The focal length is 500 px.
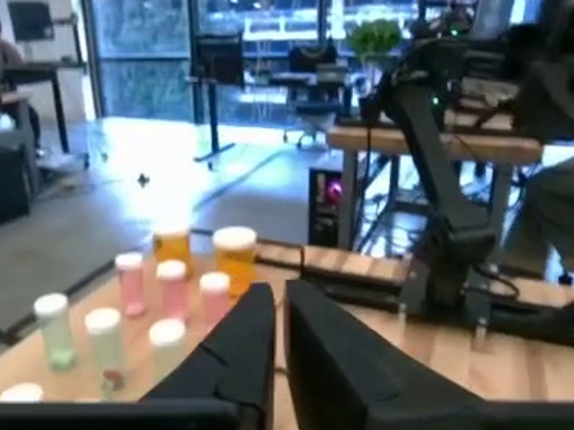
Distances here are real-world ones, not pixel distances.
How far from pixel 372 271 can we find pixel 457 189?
22.9cm

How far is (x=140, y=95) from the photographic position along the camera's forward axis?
500.1cm

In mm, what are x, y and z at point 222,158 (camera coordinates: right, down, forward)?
(-605, -516, 4553)

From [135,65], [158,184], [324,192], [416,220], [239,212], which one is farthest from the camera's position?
[135,65]

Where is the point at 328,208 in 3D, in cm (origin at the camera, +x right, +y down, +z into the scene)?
(21.3, -3.7, 273.1)

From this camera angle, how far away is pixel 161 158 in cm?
453.8

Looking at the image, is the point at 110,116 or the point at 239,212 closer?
the point at 239,212

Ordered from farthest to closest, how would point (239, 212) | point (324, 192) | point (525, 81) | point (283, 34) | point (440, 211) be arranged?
point (283, 34)
point (239, 212)
point (324, 192)
point (440, 211)
point (525, 81)

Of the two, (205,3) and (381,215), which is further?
(205,3)

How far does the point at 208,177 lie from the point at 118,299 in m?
3.595

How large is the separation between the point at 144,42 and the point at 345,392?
5.255 meters

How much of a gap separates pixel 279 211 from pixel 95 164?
1987mm

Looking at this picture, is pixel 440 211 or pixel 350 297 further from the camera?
pixel 350 297

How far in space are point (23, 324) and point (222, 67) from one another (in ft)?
9.214

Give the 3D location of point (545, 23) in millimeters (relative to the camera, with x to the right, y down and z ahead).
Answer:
(241, -180, 499)

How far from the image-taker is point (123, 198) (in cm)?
363.0

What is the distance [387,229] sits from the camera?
2.899m

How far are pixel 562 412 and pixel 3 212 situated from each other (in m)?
3.695

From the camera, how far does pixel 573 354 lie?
705 millimetres

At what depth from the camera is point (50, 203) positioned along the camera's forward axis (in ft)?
11.611

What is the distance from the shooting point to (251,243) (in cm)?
52.0

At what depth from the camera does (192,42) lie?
432.2 centimetres

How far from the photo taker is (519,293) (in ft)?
2.750
